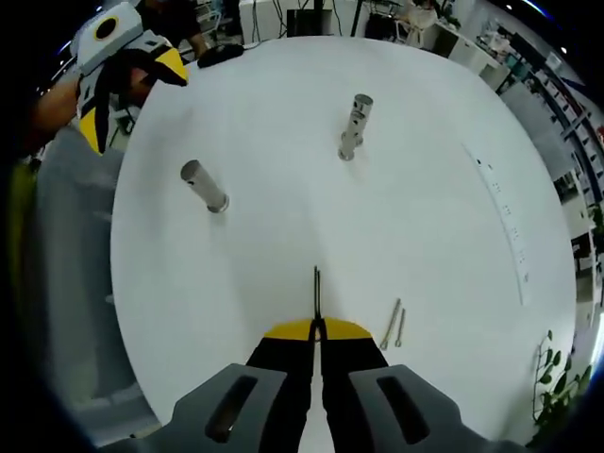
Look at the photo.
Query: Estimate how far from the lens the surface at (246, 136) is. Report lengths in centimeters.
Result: 21.9 centimeters
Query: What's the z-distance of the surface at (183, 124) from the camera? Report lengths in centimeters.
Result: 22.6 centimeters
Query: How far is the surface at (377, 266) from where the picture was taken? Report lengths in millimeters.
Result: 181 millimeters
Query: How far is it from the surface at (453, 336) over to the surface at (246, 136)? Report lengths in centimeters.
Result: 34.3 centimeters
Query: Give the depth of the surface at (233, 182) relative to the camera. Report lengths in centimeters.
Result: 19.9 centimeters
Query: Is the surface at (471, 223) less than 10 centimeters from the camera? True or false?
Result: False
